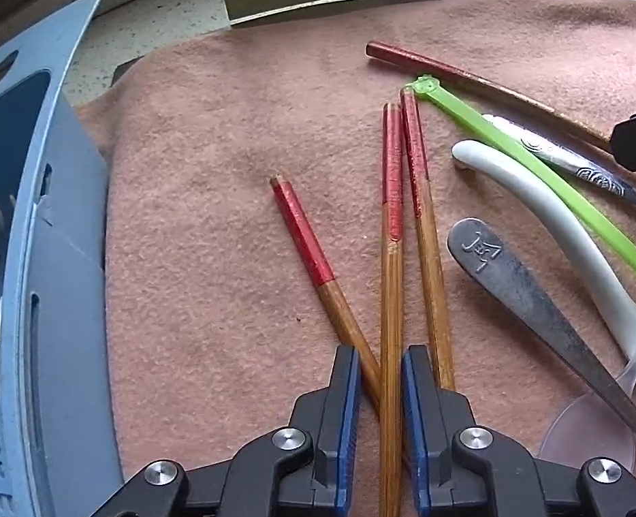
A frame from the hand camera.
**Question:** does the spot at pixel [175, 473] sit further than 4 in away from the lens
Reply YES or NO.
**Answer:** NO

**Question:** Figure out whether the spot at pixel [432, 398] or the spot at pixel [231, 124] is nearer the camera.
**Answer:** Going with the spot at pixel [432, 398].

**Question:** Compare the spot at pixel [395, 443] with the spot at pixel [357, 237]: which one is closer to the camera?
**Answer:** The spot at pixel [395, 443].

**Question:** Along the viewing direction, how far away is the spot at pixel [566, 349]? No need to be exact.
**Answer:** About 4 in from the camera.

